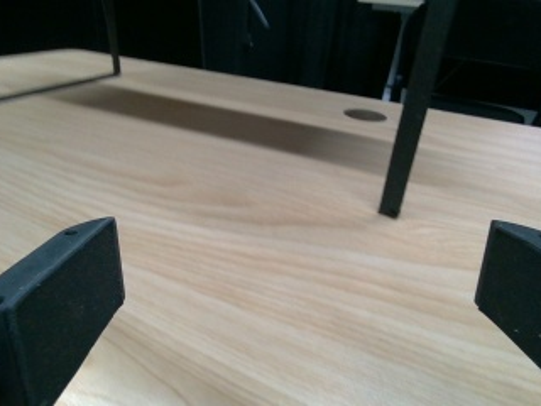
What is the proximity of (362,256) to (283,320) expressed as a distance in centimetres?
7.8

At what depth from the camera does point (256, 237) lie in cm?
24.4

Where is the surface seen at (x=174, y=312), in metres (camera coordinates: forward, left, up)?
(0.184, 0.048, -0.055)

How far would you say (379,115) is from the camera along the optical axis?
1.701ft

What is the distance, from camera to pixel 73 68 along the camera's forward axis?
596 mm

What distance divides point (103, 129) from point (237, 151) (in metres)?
0.147

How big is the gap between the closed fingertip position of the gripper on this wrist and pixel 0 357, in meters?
0.077

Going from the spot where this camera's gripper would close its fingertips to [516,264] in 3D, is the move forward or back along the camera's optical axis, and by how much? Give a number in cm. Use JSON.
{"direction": "back", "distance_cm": 3.2}

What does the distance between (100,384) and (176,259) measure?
8.2 cm

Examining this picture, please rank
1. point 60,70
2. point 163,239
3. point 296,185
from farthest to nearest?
point 60,70 → point 296,185 → point 163,239

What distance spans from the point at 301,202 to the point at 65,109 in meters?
0.321

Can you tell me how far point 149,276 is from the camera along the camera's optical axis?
20.4cm

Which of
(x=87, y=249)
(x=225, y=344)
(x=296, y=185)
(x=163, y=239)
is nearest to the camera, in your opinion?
(x=87, y=249)

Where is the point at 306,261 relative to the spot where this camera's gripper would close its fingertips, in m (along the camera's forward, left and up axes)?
(0.116, -0.015, -0.030)

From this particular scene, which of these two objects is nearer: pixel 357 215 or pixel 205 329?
pixel 205 329

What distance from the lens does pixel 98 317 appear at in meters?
0.082

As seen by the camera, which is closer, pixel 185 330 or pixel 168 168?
pixel 185 330

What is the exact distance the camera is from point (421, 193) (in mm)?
322

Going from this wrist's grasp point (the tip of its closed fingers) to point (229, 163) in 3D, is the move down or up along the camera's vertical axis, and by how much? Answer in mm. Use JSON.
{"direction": "up", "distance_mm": 43}

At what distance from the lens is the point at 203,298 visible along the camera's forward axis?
0.194 m

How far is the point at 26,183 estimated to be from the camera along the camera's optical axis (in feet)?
0.904

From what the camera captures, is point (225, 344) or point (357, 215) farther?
point (357, 215)

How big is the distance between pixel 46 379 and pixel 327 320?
0.481ft

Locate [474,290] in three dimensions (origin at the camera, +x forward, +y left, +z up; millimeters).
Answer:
(219, -121, -52)

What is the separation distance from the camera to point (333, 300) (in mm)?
202

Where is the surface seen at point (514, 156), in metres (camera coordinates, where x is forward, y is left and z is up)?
(0.428, -0.283, 0.054)

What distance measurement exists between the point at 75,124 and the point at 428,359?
1.282 ft
